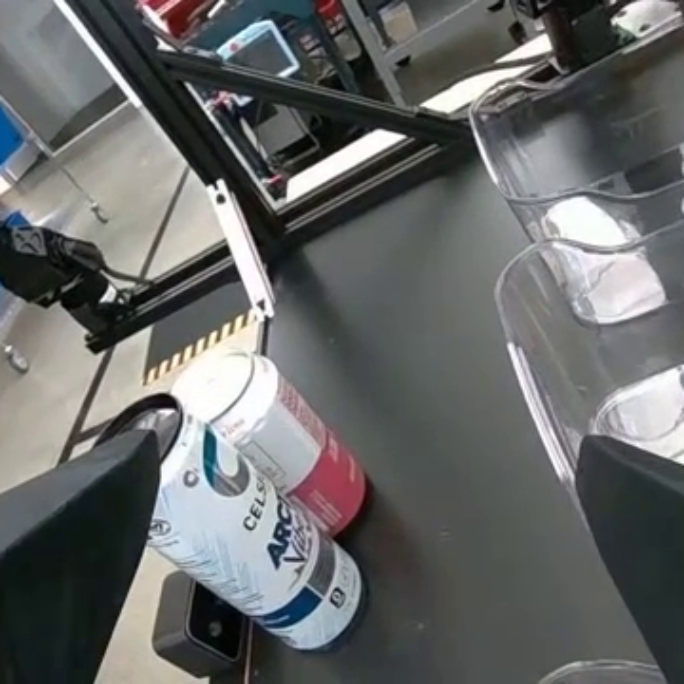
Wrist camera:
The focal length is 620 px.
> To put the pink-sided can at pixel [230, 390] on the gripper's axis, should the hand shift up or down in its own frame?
The gripper should go down.
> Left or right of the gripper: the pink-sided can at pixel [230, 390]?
I'd say left.
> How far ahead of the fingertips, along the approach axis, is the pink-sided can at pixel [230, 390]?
About 18.6 cm, forward only.
